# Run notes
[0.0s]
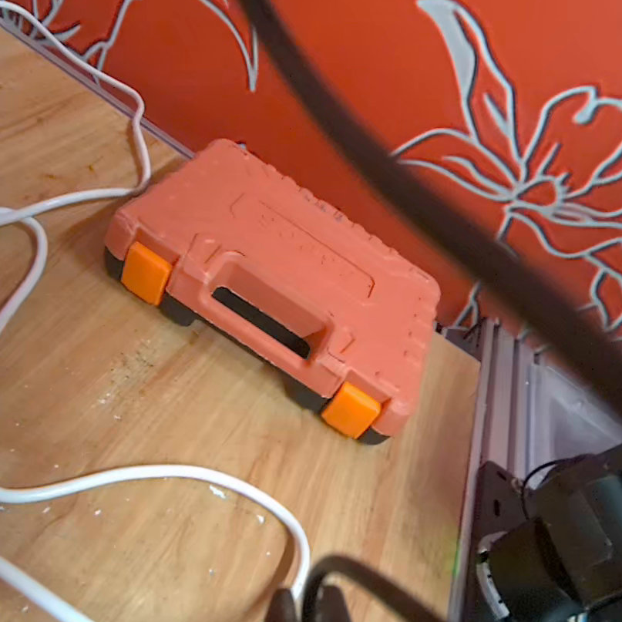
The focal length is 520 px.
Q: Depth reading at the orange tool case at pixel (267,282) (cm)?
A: 41.2 cm
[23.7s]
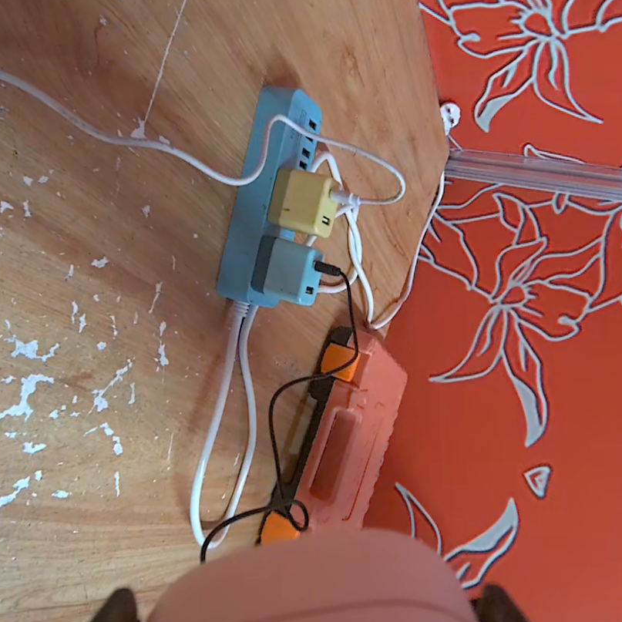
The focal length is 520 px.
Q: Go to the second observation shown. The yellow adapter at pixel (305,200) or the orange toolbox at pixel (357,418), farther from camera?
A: the orange toolbox
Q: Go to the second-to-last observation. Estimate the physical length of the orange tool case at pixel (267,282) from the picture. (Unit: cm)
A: 26.3 cm
